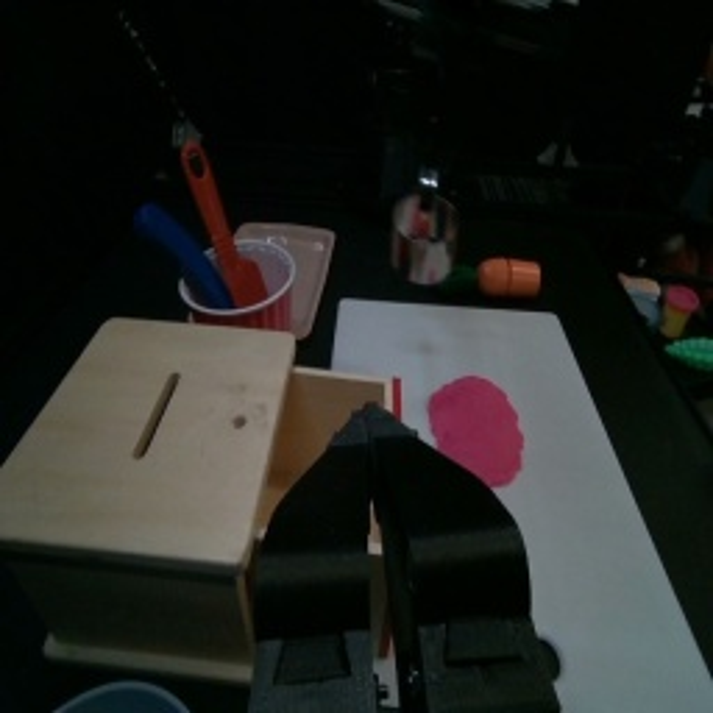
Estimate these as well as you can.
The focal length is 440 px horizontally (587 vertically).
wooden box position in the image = (162, 447)
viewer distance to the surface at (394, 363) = 45.9 cm
